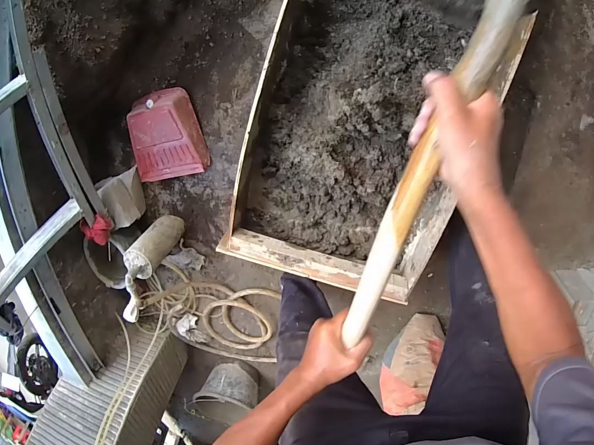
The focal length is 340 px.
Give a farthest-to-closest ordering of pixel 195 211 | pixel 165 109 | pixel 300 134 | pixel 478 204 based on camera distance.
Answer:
pixel 195 211 → pixel 165 109 → pixel 300 134 → pixel 478 204

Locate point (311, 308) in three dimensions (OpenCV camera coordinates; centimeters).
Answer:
(3.6, 22.6, 88.0)

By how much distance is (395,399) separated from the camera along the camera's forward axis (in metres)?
1.01

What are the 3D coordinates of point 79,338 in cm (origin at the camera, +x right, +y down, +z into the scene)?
(-86.4, 41.1, 104.8)

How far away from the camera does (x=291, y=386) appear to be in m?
0.45

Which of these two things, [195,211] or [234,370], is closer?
[195,211]

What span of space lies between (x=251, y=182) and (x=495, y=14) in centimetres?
69.9

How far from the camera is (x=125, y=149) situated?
1.10 meters

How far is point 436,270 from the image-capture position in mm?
1089

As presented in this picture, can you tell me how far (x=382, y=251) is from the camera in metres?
0.39

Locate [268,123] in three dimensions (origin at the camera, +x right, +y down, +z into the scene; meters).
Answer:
(-0.073, -0.232, 0.778)

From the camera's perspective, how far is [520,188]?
0.86 metres

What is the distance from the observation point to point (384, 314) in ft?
4.06

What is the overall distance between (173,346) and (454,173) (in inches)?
58.69

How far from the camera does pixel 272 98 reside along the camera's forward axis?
74.7cm

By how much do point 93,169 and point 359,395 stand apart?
1.21 meters

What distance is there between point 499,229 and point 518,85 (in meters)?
0.74

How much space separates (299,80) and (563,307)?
715 millimetres

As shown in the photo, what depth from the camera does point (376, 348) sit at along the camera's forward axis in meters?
1.32

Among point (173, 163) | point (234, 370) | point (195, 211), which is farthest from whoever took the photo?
point (234, 370)

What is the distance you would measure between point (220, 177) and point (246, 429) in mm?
820

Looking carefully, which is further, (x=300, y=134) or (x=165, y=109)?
(x=165, y=109)
